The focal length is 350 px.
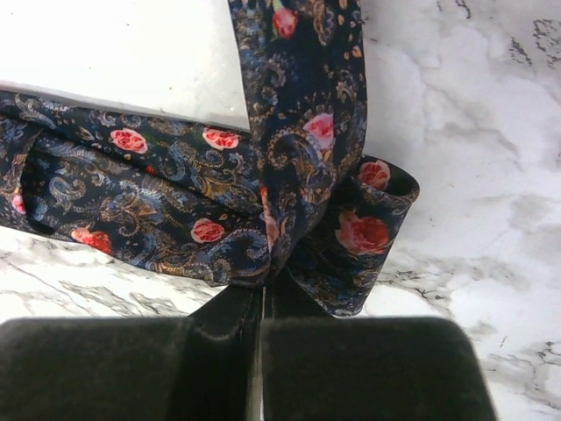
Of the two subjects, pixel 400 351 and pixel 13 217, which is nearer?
pixel 400 351

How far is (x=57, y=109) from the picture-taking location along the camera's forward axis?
115 mm

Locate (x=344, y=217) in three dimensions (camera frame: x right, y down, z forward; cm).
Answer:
(2.0, 0.2, 11.1)

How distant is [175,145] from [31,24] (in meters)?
0.054

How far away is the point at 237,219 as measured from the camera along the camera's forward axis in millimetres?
127

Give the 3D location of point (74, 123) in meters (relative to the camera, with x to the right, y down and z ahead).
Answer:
(-0.071, -0.031, 0.117)

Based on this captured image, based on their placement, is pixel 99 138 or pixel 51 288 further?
pixel 51 288

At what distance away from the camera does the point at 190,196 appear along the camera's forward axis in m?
0.126

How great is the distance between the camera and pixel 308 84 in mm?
82

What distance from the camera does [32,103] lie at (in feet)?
0.377

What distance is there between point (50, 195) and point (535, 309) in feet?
0.683

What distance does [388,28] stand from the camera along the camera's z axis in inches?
3.58

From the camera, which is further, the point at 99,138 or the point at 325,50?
the point at 99,138

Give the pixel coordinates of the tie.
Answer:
[176,202]

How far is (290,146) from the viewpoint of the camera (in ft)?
0.281

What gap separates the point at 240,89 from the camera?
10.7 cm

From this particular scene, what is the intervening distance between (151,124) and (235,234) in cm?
4.7

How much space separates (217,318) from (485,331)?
5.92 inches
